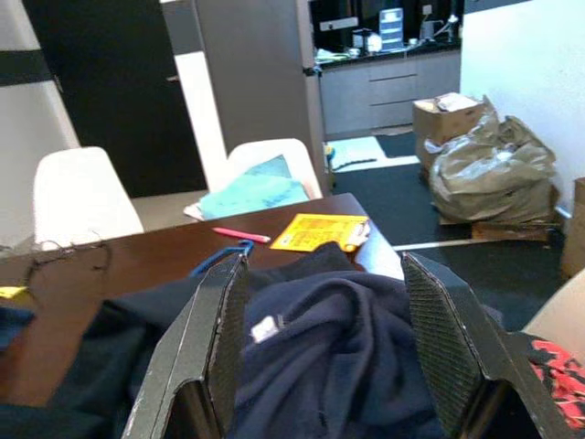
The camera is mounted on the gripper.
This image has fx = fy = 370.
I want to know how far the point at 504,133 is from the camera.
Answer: about 1604 mm
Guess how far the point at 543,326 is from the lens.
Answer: about 578 mm
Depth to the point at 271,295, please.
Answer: about 313 mm
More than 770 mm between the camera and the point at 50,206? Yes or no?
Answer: yes
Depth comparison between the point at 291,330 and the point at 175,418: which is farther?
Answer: the point at 291,330
